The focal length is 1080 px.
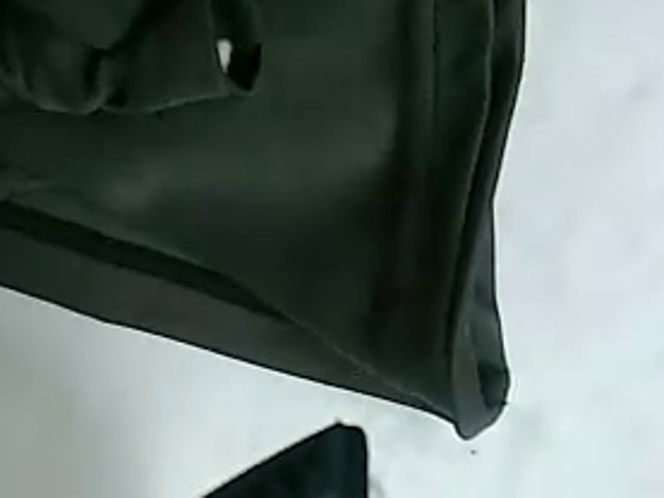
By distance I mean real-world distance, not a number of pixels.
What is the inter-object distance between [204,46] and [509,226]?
76 millimetres

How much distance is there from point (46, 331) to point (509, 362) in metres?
0.10

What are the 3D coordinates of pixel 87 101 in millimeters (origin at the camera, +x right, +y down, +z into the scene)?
(-44, -27, 204)

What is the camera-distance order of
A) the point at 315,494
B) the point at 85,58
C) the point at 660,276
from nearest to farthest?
the point at 315,494 → the point at 85,58 → the point at 660,276

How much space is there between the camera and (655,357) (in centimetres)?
23.9

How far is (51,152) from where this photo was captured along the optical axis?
0.22 m

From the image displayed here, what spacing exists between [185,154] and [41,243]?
0.123ft

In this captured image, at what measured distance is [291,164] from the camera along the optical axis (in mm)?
220

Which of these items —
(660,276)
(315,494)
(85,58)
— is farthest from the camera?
(660,276)

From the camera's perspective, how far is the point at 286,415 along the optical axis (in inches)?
9.48

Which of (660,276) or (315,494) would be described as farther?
(660,276)

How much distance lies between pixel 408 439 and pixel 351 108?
0.08 meters

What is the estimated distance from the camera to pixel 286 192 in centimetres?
22.2

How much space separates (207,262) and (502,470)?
0.08 m

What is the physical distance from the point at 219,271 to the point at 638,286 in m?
0.09

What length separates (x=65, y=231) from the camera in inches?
9.01

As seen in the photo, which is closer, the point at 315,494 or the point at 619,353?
the point at 315,494

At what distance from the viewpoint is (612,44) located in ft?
0.73

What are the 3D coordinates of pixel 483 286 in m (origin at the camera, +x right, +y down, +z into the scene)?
(0.032, 0.008, 0.224)

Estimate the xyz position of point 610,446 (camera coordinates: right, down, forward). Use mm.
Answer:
(64, 46, 244)

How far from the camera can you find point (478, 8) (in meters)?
0.20

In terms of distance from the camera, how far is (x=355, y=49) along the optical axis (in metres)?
0.21
